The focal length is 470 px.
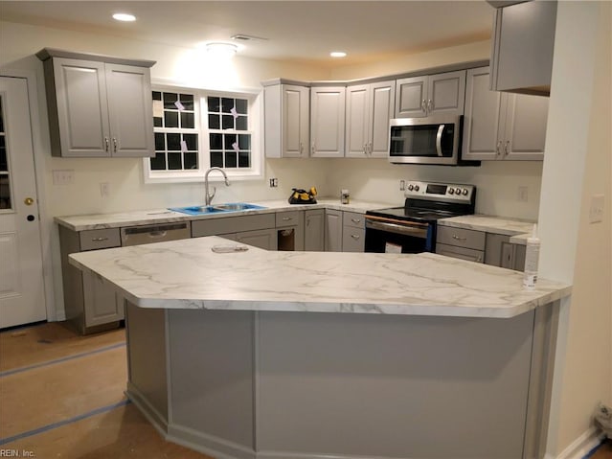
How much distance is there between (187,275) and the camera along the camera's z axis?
2.08 meters

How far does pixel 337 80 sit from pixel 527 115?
248 cm

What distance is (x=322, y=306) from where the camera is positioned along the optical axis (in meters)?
1.72

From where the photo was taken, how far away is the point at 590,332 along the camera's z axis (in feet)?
7.12

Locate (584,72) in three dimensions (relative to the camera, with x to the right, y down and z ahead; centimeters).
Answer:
(109, -61, 184)

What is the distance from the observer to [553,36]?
6.62 ft

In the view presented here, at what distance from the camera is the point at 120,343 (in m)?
3.58

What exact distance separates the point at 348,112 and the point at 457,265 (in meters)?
3.02

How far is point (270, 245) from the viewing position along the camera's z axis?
182 inches

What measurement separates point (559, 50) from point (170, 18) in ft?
8.80

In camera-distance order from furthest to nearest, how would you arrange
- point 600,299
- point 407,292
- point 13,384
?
point 13,384 → point 600,299 → point 407,292

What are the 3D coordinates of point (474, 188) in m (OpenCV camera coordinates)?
(1.52, -0.37, 4.26)

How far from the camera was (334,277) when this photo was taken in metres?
2.06

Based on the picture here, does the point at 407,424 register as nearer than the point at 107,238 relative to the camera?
Yes

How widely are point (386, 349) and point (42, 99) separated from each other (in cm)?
340

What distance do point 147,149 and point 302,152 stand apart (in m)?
1.69

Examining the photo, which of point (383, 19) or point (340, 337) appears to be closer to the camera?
point (340, 337)

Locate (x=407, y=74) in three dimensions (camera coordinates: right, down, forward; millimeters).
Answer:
(936, -1430, 4353)

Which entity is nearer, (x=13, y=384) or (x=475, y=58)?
(x=13, y=384)

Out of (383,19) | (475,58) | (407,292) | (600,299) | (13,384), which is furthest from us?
(475,58)

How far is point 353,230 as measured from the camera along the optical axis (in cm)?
473

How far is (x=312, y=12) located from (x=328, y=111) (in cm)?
176

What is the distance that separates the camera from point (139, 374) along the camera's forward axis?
262 centimetres
